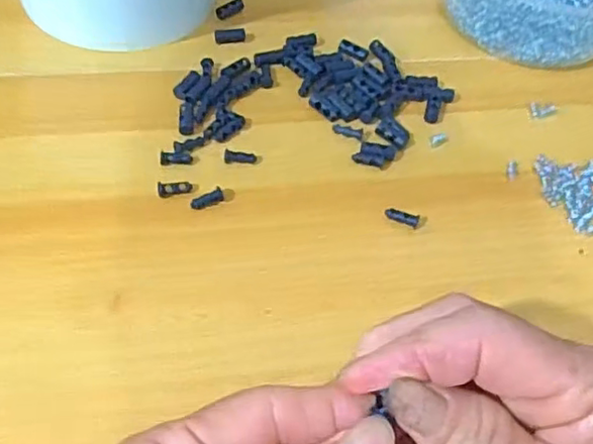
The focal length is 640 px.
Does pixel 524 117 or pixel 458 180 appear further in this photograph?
pixel 524 117

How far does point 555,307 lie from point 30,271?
0.238 meters

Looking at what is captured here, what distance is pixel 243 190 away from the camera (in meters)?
0.316

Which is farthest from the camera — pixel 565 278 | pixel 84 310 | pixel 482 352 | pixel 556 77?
pixel 556 77

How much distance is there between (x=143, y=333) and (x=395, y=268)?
0.118 meters

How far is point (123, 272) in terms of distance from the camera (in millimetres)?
277

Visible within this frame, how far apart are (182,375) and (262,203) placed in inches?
3.79

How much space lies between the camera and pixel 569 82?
1.300 feet

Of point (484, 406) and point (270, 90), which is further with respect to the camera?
point (270, 90)

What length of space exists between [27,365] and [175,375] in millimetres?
58

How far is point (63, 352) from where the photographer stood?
25.2 cm

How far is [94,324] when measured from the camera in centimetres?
26.1

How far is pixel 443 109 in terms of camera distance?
1.212 feet

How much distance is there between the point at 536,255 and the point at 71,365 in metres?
0.221

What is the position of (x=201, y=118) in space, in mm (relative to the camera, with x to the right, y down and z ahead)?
(-50, -55, 336)

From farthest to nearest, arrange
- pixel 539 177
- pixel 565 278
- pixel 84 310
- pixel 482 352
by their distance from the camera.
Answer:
1. pixel 539 177
2. pixel 565 278
3. pixel 84 310
4. pixel 482 352

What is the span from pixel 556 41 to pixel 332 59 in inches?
5.46

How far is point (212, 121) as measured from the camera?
1.102 ft

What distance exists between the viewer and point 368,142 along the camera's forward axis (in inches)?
13.36

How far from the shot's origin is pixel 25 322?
0.850 ft

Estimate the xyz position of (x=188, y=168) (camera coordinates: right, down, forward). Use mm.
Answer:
(-54, -27, 317)

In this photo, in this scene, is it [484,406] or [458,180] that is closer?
[484,406]

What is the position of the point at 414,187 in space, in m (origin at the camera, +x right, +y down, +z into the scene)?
(0.060, -0.018, 0.329)
